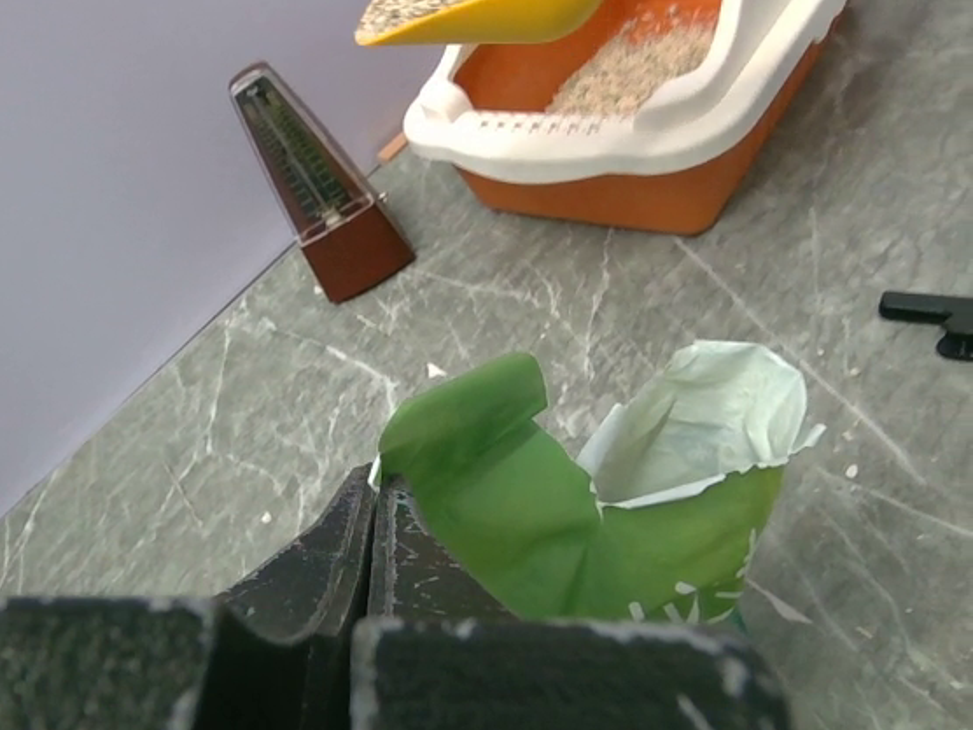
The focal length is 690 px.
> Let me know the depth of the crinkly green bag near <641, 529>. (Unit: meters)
0.214 m.
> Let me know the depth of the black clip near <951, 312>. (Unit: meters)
0.385 m.
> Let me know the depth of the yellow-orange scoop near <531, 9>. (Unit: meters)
0.283 m.
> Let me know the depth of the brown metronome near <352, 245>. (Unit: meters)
0.619 m.
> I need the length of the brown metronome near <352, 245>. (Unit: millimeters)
209 mm.
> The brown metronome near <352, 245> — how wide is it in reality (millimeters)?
69 mm.
